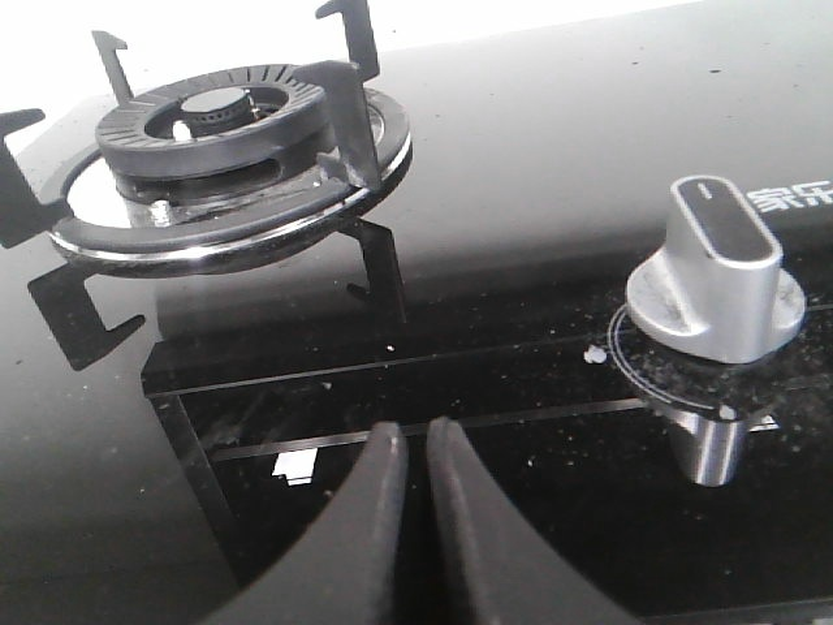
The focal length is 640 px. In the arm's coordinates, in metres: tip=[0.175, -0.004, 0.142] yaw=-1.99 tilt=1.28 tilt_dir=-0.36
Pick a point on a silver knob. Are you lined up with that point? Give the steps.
Silver knob: pixel (715, 272)
Where the gripper would land if lowered vertically: (441, 574)
Error right in the picture ≈ 0.070 m
Error up in the picture ≈ 0.047 m
Picture right, in the arm's axes = (cos(yaw), sin(yaw)) = (cos(-1.99), sin(-1.99)) = (-0.407, -0.913)
Picture up, in the arm's axes = (-sin(yaw), cos(yaw)) = (0.913, -0.407)
Move = error right × picture right + error up × picture up = 0.070 × (-0.407, -0.913) + 0.047 × (0.913, -0.407) = (0.014, -0.083) m
Target = tip + move = (0.175, -0.004) + (0.014, -0.083) = (0.189, -0.087) m
Length of the move = √(0.014² + (-0.083)²) = 0.084 m
Lined up (within 0.02 m)? 0.084 ≥ 0.02, so no
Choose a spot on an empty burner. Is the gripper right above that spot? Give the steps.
Empty burner: pixel (215, 143)
Where the gripper would land if lowered vertically: (441, 574)
Error right in the picture ≈ -0.091 m
Error up in the picture ≈ 0.188 m
Picture right, in the arm's axes = (cos(yaw), sin(yaw)) = (cos(-1.99), sin(-1.99)) = (-0.407, -0.913)
Picture up, in the arm's axes = (-sin(yaw), cos(yaw)) = (0.913, -0.407)
Move = error right × picture right + error up × picture up = -0.091 × (-0.407, -0.913) + 0.188 × (0.913, -0.407) = (0.209, 0.007) m
Target = tip + move = (0.175, -0.004) + (0.209, 0.007) = (0.384, 0.003) m
Length of the move = √(0.209² + 0.007²) = 0.209 m
Lined up (within 0.02 m)? 0.209 ≥ 0.02, so no
